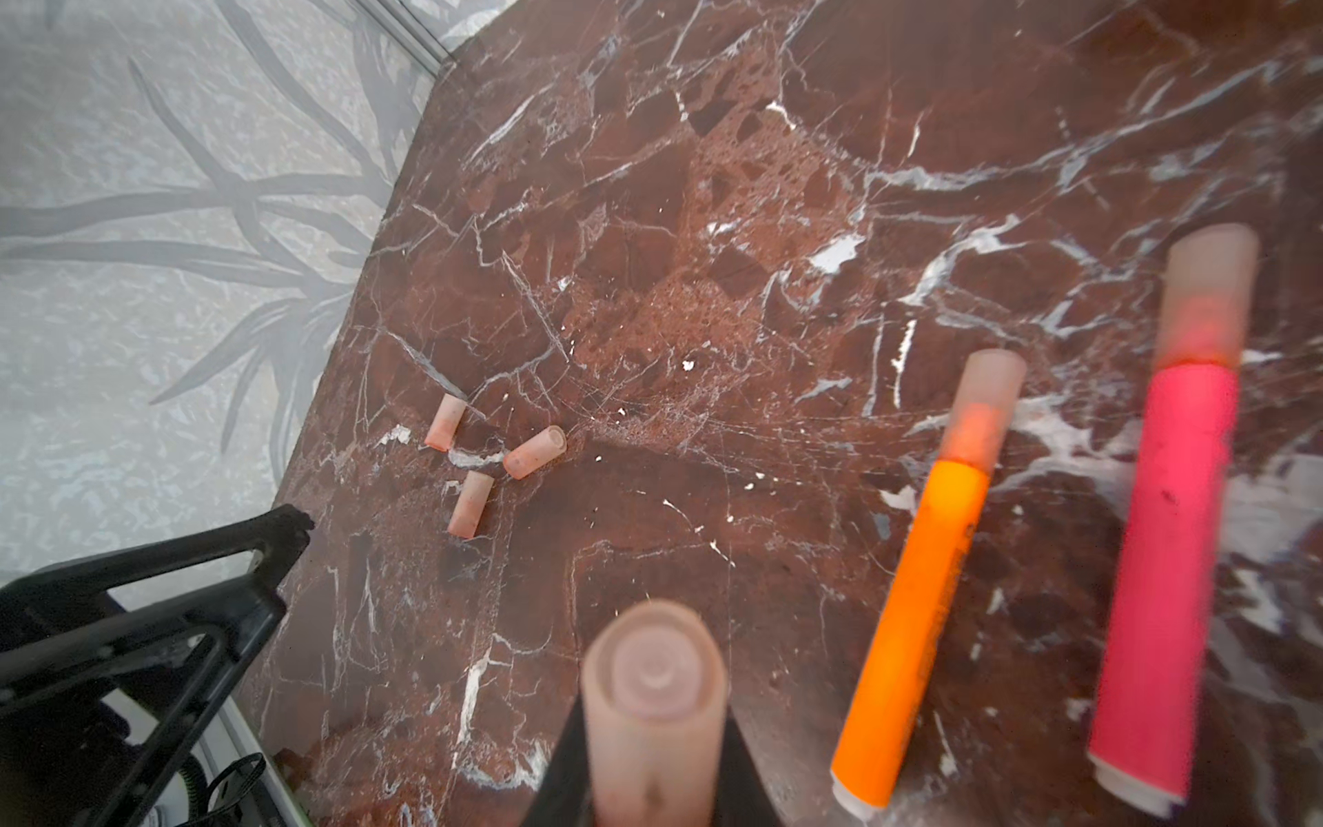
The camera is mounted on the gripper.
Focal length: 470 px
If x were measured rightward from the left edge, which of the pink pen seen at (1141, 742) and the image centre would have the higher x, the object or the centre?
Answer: the object
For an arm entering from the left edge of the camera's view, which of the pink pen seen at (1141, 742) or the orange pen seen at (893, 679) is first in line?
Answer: the orange pen
